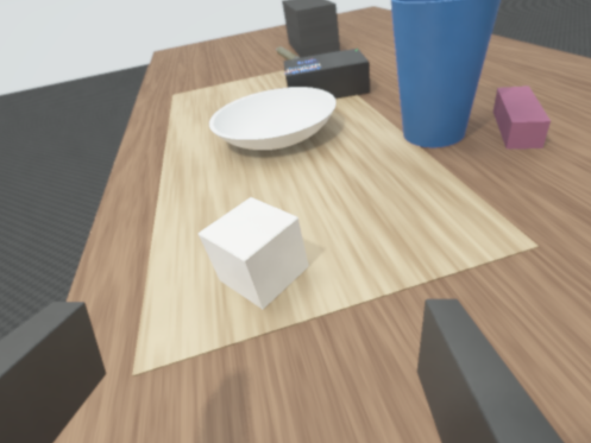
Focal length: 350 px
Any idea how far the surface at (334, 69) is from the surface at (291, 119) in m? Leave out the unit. 0.074
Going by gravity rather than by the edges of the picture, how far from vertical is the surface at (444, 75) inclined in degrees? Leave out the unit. 6
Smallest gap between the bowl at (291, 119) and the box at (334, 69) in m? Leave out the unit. 0.013
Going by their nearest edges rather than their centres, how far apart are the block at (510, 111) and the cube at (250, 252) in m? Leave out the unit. 0.182
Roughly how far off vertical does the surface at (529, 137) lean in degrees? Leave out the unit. 0
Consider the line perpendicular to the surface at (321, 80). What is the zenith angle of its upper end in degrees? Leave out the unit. 90
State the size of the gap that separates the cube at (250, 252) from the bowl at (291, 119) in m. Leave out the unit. 0.099
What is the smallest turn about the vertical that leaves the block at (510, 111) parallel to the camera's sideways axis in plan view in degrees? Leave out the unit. 74
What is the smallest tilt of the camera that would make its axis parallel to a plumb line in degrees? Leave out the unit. 53
